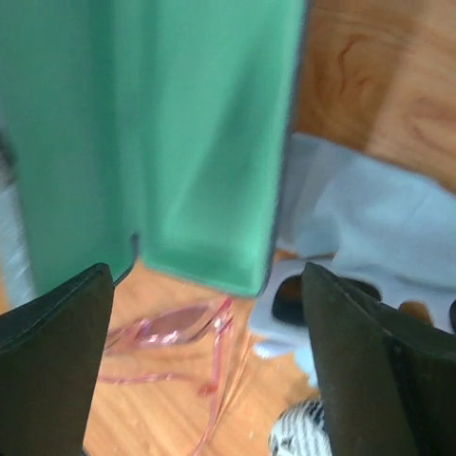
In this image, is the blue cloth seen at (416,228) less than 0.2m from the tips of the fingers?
yes
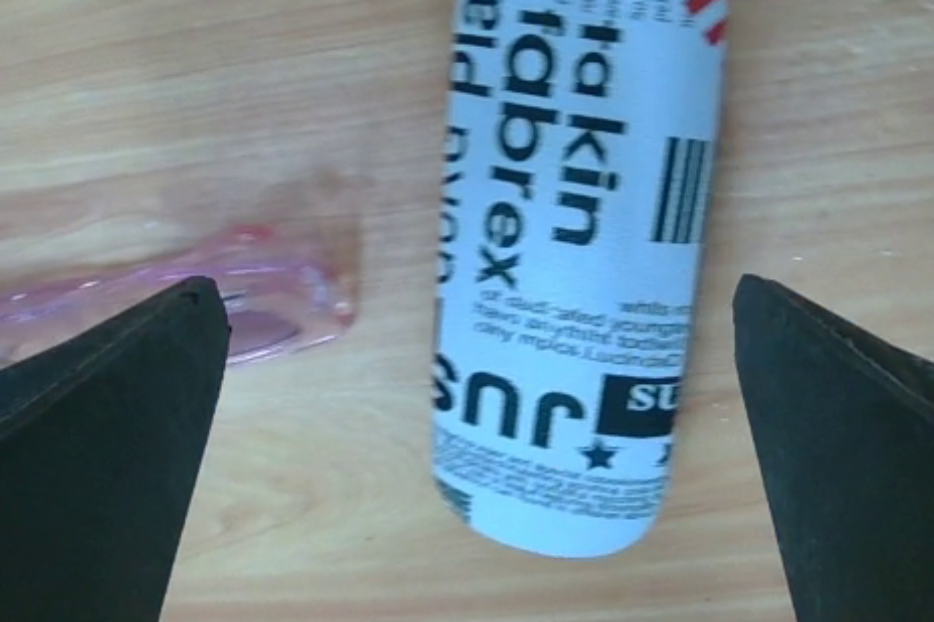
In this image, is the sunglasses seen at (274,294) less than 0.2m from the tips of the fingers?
yes
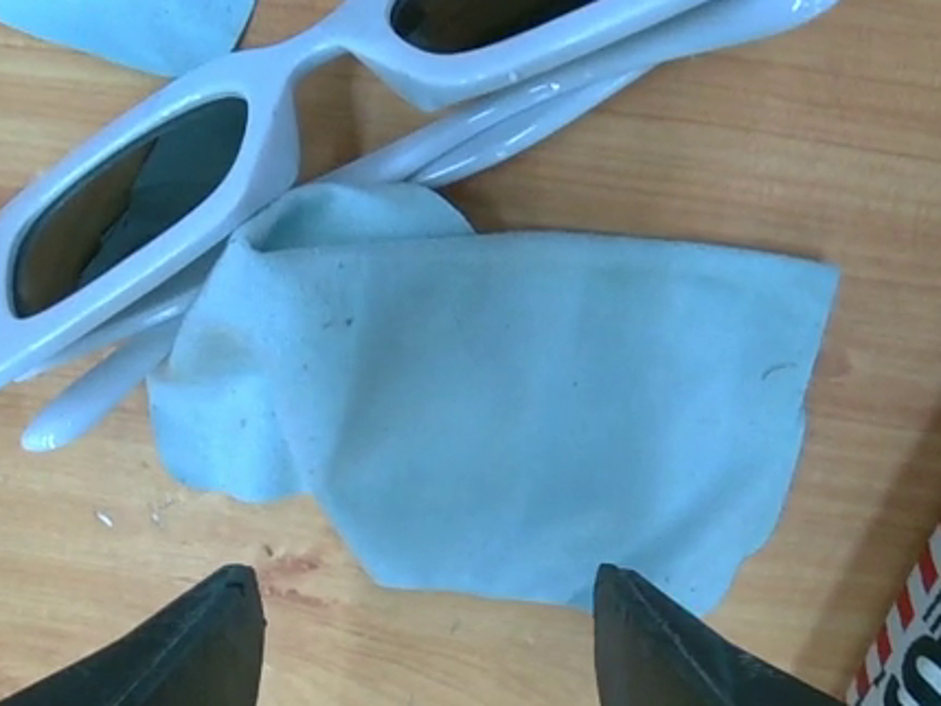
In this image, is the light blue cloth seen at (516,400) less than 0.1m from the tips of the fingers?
yes
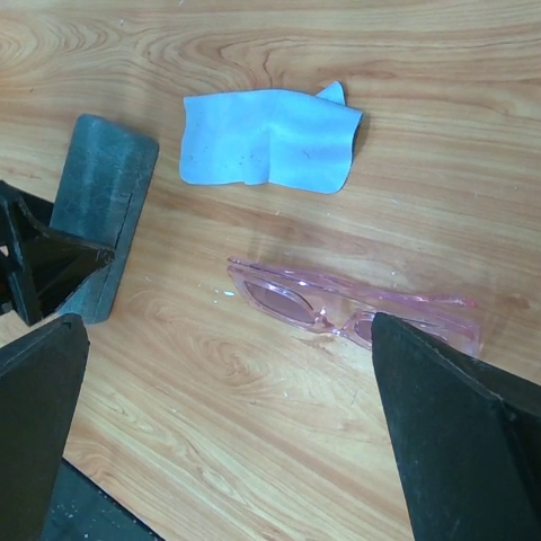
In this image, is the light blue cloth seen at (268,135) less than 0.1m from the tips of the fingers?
no
